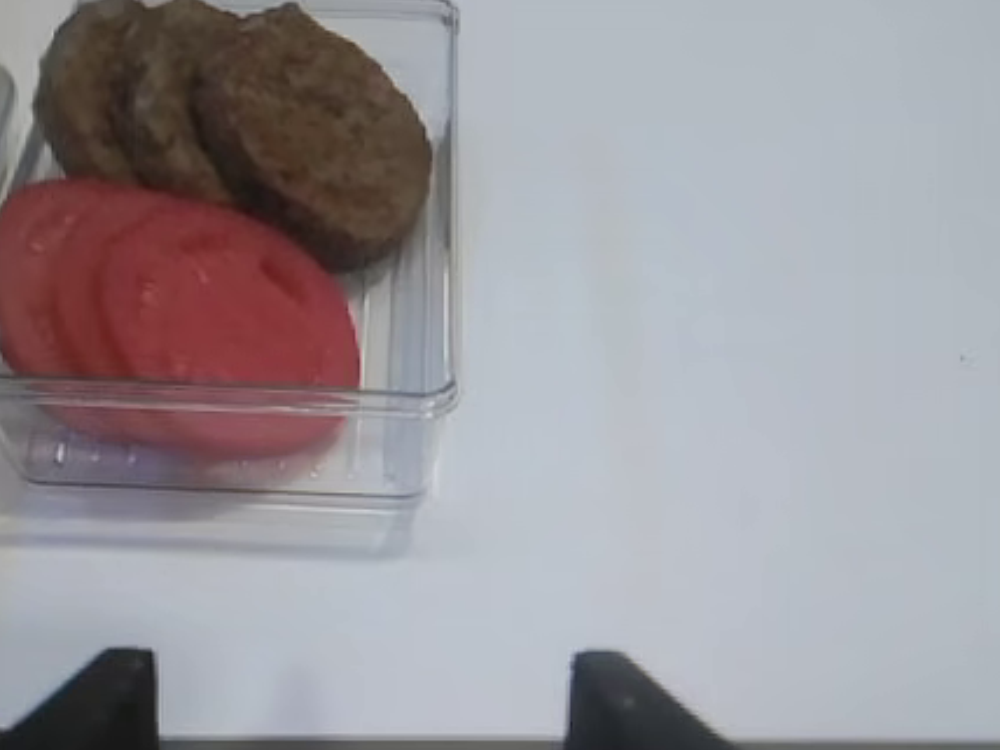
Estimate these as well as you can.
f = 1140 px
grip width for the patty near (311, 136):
8 cm
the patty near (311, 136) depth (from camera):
35 cm
